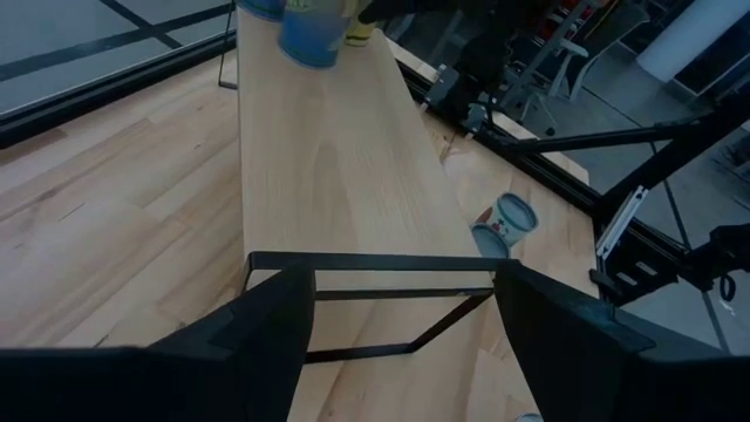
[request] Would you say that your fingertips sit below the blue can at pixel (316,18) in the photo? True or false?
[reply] true
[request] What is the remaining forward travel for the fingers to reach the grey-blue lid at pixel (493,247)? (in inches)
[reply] 14.0
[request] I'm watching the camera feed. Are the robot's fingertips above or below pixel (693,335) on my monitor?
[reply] above
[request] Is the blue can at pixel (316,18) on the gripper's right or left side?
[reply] left
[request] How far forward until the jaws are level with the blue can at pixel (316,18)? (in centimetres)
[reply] 30.2
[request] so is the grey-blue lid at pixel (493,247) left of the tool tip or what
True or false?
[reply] false
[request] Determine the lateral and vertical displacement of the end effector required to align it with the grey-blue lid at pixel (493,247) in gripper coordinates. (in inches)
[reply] right: 5.6 / down: 6.1
